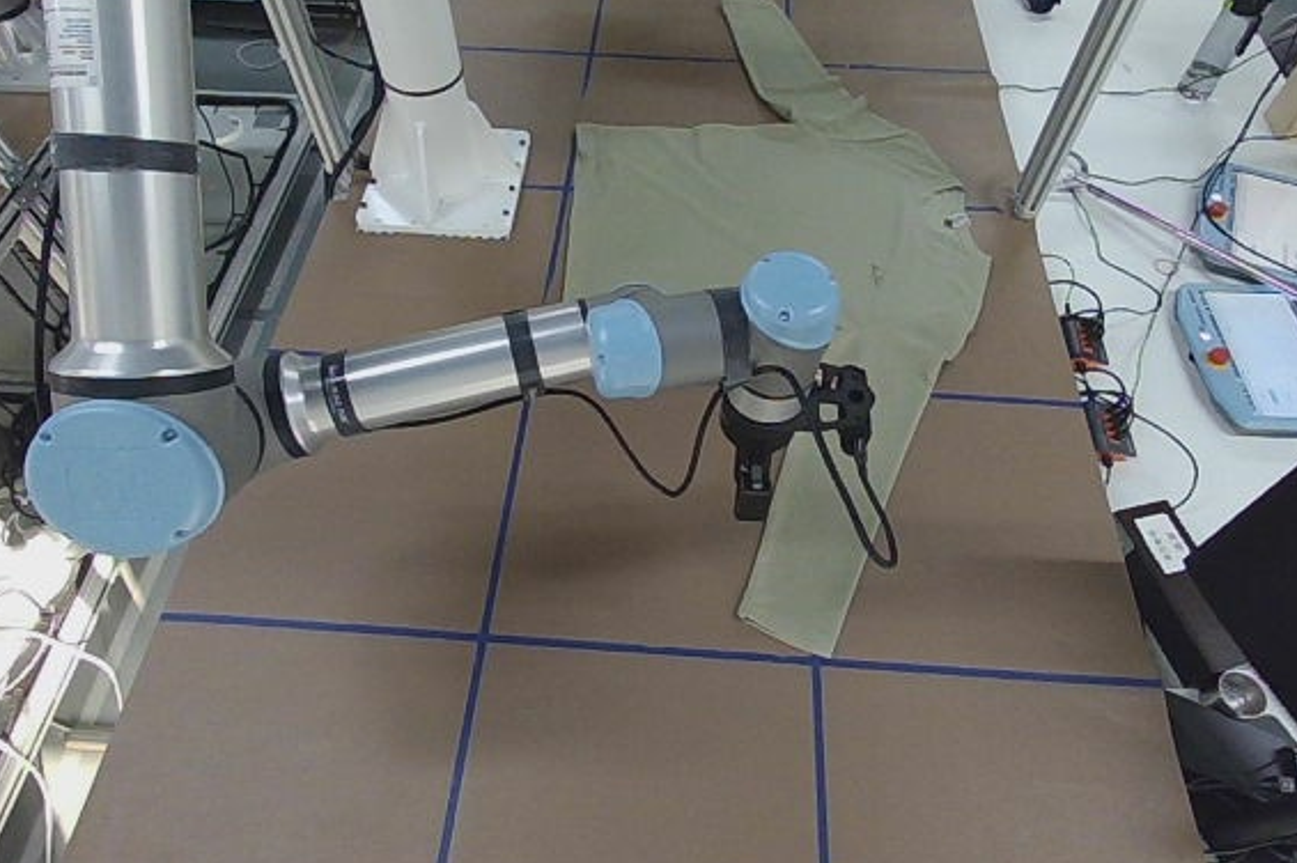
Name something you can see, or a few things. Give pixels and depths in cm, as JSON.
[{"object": "clear water bottle", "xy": [1222, 44], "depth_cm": 183.4}, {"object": "black laptop", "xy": [1279, 604], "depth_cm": 89.7}, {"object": "black monitor stand", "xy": [1259, 799], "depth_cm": 97.4}]
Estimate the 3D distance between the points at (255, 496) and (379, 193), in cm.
58.2
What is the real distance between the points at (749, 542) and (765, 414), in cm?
40.0
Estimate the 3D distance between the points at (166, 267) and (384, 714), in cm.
59.7
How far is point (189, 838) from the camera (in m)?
0.896
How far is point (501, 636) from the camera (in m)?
1.023
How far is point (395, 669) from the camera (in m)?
1.001
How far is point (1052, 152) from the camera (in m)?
1.321
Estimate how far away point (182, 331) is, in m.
0.594
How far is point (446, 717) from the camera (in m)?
0.969
